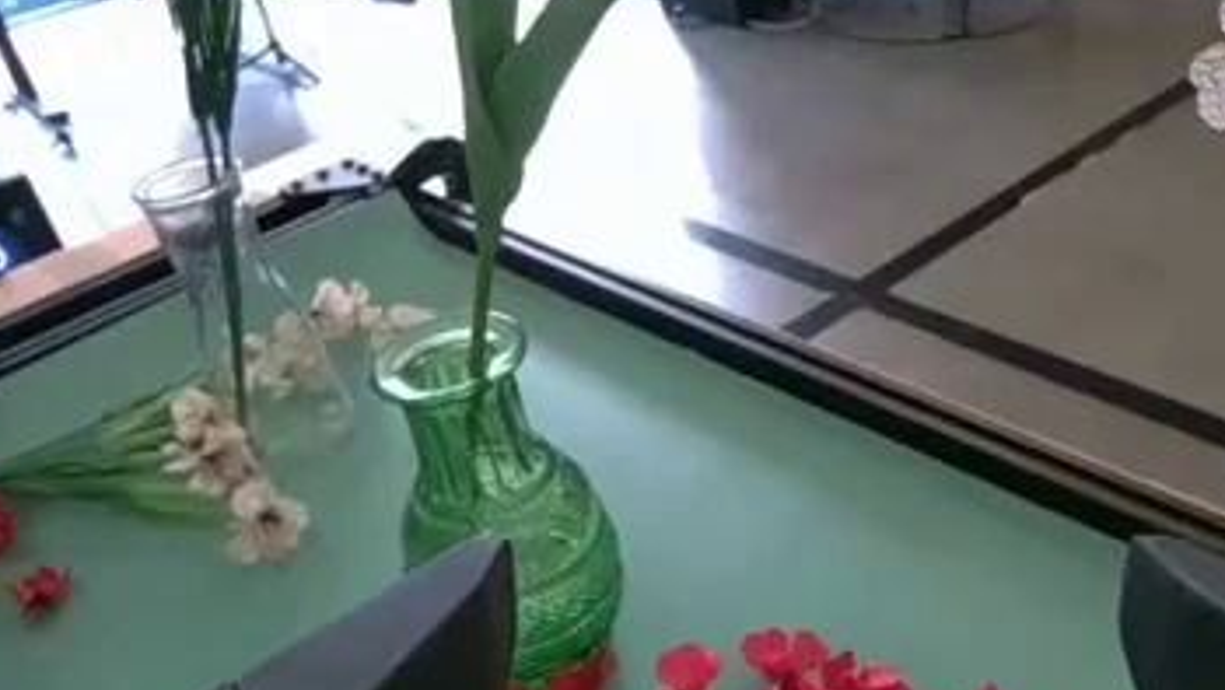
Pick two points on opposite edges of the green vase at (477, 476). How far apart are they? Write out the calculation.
True span ~ 12.3 cm
Edge pixels: (410, 334), (567, 666)
Span in pixels = sqrt((567 - 410)**2 + (666 - 334)**2) = 367 px
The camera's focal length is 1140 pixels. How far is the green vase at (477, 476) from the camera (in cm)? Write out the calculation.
Depth = focal length * true span / span in pixels = 1140 * 12.3 / 367 = 38.2 cm
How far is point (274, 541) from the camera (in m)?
0.485
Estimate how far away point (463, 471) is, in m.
0.360
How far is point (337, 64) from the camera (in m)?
3.790
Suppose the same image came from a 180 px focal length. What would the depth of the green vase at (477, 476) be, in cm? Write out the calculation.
Depth = focal length * true span / span in pixels = 180 * 12.3 / 367 = 6.0 cm
